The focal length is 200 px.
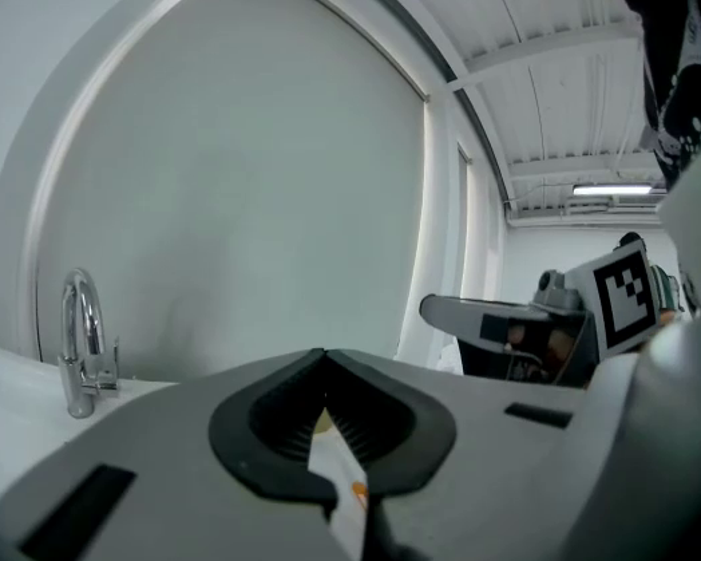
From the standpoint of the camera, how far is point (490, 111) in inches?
55.45

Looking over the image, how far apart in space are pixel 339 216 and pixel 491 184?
8.400 ft

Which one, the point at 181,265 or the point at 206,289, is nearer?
the point at 181,265

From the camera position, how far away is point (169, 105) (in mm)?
293

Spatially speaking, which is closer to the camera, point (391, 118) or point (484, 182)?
point (391, 118)

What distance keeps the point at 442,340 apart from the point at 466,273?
1.000m

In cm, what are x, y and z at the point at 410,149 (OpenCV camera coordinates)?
(38.6, -79.2, 107.7)

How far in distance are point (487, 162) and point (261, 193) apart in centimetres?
256.4

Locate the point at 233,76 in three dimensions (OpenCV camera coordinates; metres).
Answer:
(-0.359, -0.644, 0.386)

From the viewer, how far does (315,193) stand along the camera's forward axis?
68.5 centimetres

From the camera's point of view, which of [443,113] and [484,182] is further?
[484,182]

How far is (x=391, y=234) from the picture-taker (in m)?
1.026

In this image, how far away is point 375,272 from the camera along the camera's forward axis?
975 millimetres

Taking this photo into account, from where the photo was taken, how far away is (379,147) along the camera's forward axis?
89.0 cm

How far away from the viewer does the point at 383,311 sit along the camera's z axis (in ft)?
3.497

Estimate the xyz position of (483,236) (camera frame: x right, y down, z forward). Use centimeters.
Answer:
(135.8, -41.3, 185.8)

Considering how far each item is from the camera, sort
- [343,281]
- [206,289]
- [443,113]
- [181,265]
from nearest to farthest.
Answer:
1. [181,265]
2. [206,289]
3. [343,281]
4. [443,113]

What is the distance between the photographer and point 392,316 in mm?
1133

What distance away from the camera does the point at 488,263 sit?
2.386 meters

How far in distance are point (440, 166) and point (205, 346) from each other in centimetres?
150.3

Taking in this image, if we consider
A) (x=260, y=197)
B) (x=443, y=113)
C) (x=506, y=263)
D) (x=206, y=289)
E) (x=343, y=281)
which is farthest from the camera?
(x=506, y=263)

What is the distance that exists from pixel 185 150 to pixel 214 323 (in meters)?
0.500

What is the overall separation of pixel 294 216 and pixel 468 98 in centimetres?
188.0
